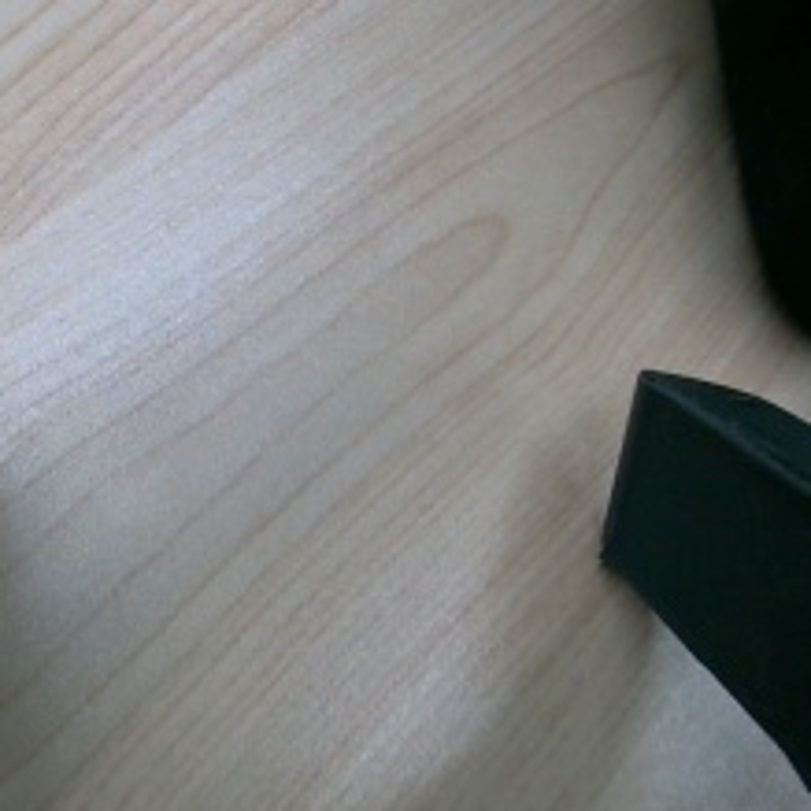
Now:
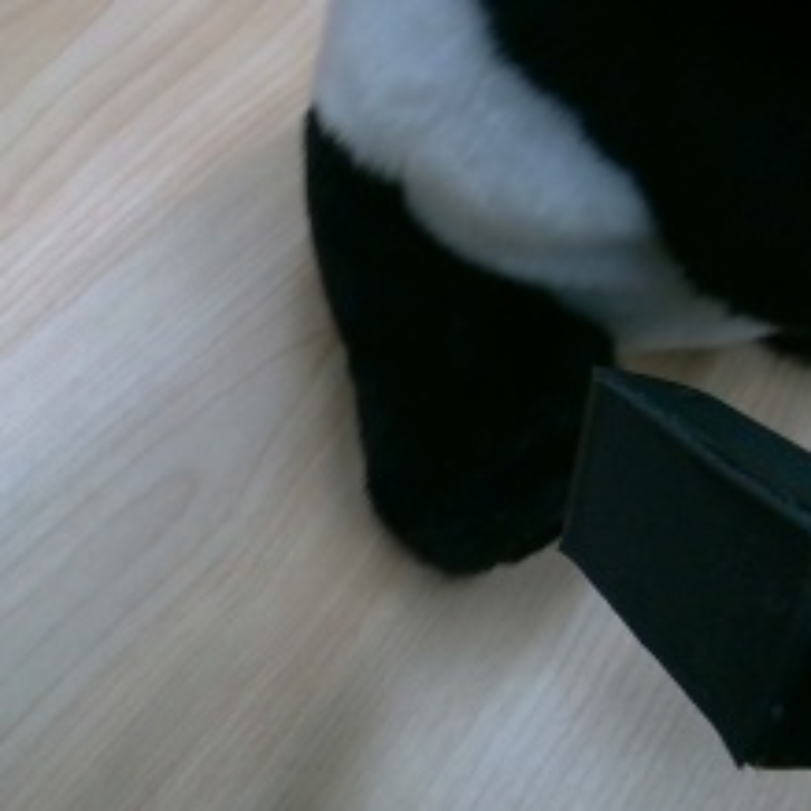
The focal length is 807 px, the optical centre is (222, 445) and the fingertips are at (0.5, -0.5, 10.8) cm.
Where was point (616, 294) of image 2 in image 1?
out of view
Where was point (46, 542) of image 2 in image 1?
[307, 291]
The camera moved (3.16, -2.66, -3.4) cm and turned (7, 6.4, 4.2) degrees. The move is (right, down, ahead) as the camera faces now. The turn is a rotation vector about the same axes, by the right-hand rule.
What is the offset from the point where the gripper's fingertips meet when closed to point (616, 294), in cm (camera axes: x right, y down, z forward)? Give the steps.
Same point in image 1: out of view, so can't triangulate
Depth ≈ 14.6 cm
Right of the camera = (x - centre x) * depth / focal length = (616 - 222) * 14.6 / 807 = 7.1 cm
Down from the camera = (y - centre y) * depth / focal length = (294 - 445) * 14.6 / 807 = -2.7 cm
Offset = (right, down, depth) - fingertips = (7.1, -2.7, 14.6) - (0.5, -0.5, 10.8) = (6.6, -2.2, 3.8) cm
If I closed now, would that point be between the fingertips? no
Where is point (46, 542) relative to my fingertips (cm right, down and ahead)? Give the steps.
Same point in image 1: (307, 291)
Lens distortion: small
Without the rotation = (307, 291) rotated by (-7, -6.4, -4.2) degrees = (208, 389)
Parallax in x = 208 - 46 = 162 px
Pixels from centre = 208 - 222 = -14 px
Depth = (focal length * move right - pixels from centre * move ahead) / parallax = (807 * 3.16 - (-14) * (-3.4)) / 162 = (2550.12 - 47.6) / 162 = 2502.52 / 162 = 15.4 cm
Right of the camera = (x - centre x) * depth / focal length = (46 - 222) * 15.4 / 807 = -3.4 cm
Down from the camera = (y - centre y) * depth / focal length = (542 - 445) * 15.4 / 807 = 1.9 cm
Offset = (right, down, depth) - fingertips = (-3.4, 1.9, 15.4) - (0.5, -0.5, 10.8) = (-3.9, 2.4, 4.6) cm
If I closed now, would that point be between the fingertips? no
